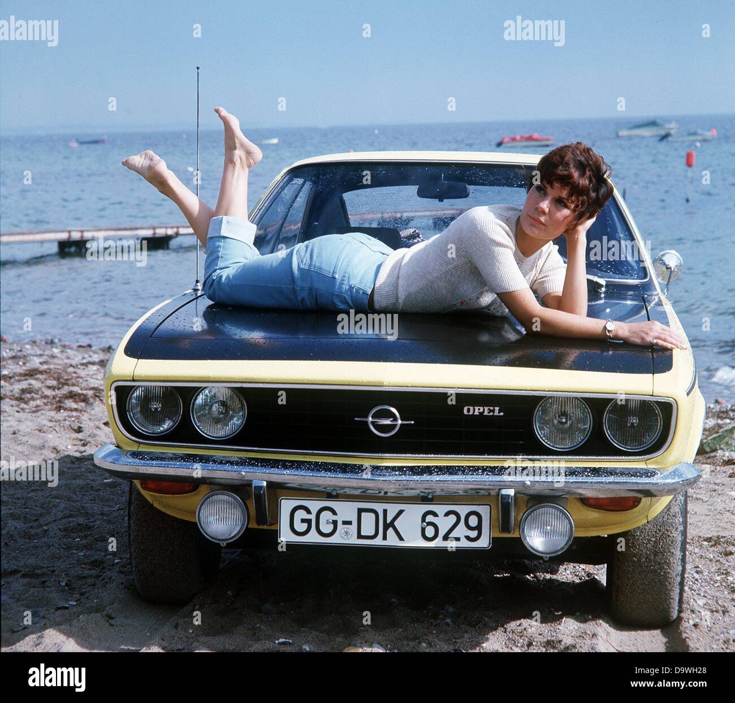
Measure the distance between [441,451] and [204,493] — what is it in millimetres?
769

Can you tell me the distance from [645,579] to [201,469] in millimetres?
1492

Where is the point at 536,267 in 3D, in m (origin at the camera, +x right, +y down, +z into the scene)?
(0.64, -0.32, 3.14)

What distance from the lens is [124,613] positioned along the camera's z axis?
2924mm

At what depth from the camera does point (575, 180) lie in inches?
112

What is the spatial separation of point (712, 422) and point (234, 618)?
4.43 m

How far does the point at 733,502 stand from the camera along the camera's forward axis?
4258mm

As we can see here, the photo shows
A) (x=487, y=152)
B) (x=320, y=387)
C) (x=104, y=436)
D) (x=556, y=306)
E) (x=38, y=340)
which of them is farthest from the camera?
(x=38, y=340)

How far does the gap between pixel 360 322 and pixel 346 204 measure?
1249 millimetres

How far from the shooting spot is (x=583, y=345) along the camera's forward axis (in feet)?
8.90

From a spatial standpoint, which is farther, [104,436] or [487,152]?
[104,436]

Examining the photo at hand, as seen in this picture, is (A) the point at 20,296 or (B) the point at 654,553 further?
(A) the point at 20,296

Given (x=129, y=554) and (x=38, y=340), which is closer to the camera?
(x=129, y=554)

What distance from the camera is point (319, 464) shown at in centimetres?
256

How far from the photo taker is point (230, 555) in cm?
350

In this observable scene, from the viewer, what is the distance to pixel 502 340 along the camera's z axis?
9.07 feet

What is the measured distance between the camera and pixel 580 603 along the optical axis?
301 cm

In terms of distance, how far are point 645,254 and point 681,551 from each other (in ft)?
4.57

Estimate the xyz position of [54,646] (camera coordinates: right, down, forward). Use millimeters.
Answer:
(-1009, 951, 2672)

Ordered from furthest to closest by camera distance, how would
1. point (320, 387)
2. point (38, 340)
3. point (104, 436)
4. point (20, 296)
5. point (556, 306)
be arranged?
1. point (20, 296)
2. point (38, 340)
3. point (104, 436)
4. point (556, 306)
5. point (320, 387)

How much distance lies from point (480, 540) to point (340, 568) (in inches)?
37.1

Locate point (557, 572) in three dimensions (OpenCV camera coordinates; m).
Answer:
(0.75, 0.88, 3.29)

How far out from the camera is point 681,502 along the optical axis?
2.72 metres
